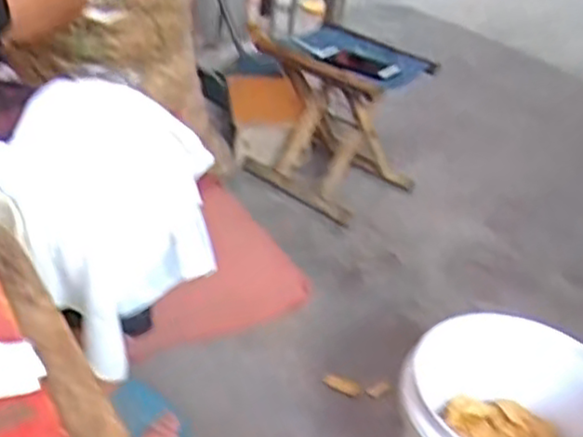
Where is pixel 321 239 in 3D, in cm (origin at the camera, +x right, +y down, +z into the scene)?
(5.6, 3.9, 134.2)

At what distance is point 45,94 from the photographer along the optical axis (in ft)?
2.415

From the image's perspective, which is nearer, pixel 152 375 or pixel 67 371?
pixel 67 371

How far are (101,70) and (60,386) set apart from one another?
92.6cm

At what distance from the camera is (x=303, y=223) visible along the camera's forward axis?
1.374 meters

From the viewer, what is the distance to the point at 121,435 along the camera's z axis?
1.410ft

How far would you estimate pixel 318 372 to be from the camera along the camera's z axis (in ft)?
3.567

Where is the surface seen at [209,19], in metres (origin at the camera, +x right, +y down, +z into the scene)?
(-0.203, -0.493, 1.762)

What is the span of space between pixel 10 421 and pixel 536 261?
1.165 metres

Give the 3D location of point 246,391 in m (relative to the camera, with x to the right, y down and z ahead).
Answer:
(-0.065, 0.252, 1.030)

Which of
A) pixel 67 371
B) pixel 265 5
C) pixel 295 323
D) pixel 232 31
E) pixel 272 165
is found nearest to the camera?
pixel 67 371

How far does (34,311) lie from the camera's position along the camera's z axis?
0.507m

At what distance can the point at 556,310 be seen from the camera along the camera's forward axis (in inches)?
52.98

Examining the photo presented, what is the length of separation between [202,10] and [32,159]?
1.134 meters

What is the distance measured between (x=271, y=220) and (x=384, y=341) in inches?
13.23

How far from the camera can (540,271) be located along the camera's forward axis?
1.395 metres

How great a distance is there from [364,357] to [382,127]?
0.580 metres

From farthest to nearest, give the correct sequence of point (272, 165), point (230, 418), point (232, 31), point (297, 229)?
point (232, 31) → point (272, 165) → point (297, 229) → point (230, 418)

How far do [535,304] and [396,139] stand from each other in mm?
446

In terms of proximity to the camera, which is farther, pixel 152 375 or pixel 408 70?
pixel 408 70

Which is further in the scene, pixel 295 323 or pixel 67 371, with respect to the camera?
pixel 295 323

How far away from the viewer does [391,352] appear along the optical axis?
1206 mm

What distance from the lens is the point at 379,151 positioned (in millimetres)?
1480
